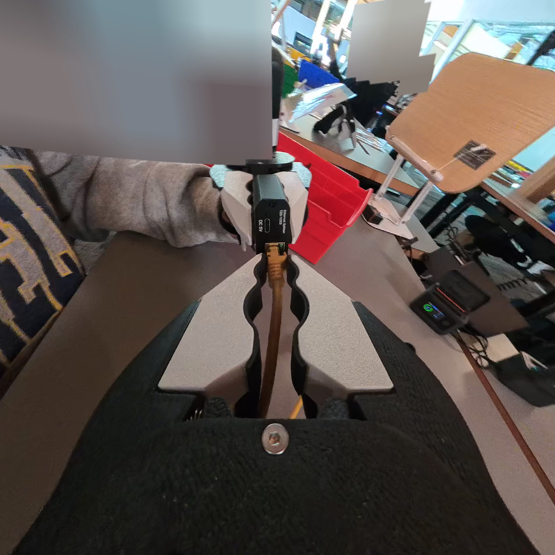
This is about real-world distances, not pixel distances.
> Tell me the distance between the spot at 212,172 and the spot at 540,116.
about 0.604 m
> Tell me the distance between the spot at 542,521 and the spot at 524,414.
about 0.148 m
> Tell me the distance between the spot at 456,201 and the spot at 415,229.
about 3.109 m
> camera to the spot at 456,201 distance pls
about 3.031 m
> Could you figure out which of the spot at 524,414 and the spot at 542,521 is farther away?
the spot at 524,414
> What's the depth of the spot at 415,229 in this frame?
about 0.721 m
> Which one is closer to the lens, the spot at 370,166 or the spot at 212,172, in this image?
the spot at 212,172
